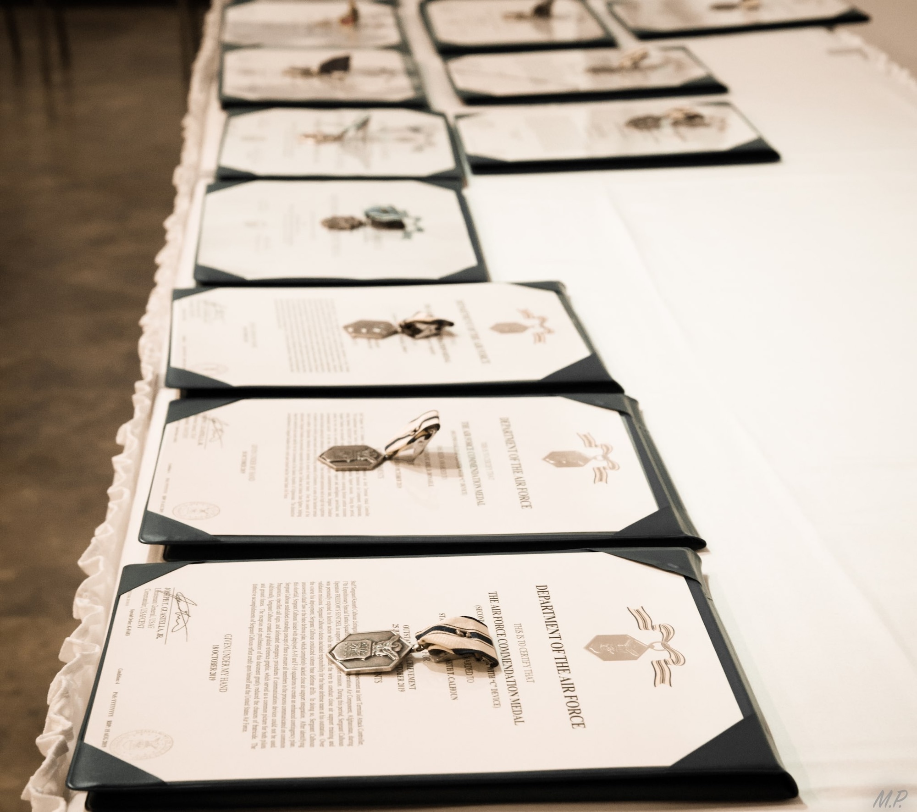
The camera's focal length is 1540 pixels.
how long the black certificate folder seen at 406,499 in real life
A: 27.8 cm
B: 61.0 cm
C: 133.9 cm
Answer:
A
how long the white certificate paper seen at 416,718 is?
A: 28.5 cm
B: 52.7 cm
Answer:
A
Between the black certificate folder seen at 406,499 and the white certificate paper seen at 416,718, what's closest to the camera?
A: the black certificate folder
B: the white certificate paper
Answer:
B
